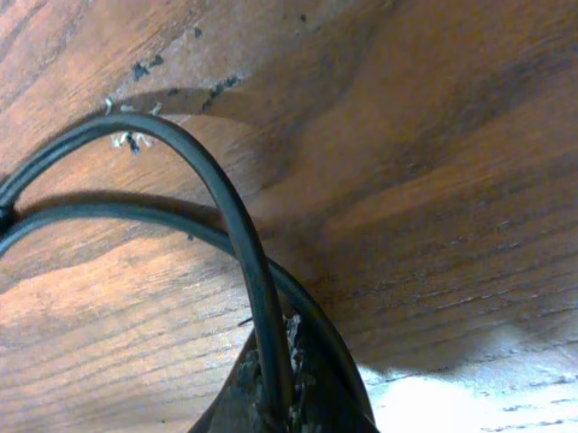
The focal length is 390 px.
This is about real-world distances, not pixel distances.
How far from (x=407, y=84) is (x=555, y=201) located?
0.104ft

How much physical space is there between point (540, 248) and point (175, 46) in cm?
8.0

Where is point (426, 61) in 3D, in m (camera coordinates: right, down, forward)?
(0.023, -0.026, 0.066)

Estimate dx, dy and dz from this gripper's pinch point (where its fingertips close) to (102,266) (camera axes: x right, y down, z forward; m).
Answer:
(-0.049, -0.021, 0.012)

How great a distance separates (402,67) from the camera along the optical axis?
0.221 feet

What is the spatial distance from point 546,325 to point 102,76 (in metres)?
0.106

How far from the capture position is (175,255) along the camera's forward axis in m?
0.097

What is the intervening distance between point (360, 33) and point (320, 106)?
14mm

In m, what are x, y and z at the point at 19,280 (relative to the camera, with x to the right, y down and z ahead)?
(-0.086, 0.021, 0.122)

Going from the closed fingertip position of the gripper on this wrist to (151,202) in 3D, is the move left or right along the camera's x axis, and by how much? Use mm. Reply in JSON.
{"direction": "left", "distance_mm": 31}

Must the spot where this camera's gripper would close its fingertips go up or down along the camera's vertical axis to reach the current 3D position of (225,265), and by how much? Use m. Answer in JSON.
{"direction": "up", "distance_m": 0.023}

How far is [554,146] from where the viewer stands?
6.4 centimetres

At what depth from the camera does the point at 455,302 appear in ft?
0.255

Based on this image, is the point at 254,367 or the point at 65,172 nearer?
the point at 254,367

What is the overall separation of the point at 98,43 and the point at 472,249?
0.090 meters

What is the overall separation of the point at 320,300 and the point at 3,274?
107mm

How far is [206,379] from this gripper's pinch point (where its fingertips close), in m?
0.026

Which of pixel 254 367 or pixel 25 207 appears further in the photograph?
pixel 25 207

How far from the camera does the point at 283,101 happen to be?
2.99 inches

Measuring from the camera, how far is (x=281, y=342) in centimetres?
6.5

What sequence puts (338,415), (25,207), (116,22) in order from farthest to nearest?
1. (25,207)
2. (116,22)
3. (338,415)

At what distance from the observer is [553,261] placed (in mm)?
69

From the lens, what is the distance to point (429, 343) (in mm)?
82

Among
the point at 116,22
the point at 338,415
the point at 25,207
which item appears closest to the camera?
the point at 338,415

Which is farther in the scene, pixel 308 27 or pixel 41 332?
pixel 41 332

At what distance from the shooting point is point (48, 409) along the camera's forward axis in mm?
141

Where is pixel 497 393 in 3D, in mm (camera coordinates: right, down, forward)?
(43, 37, 81)
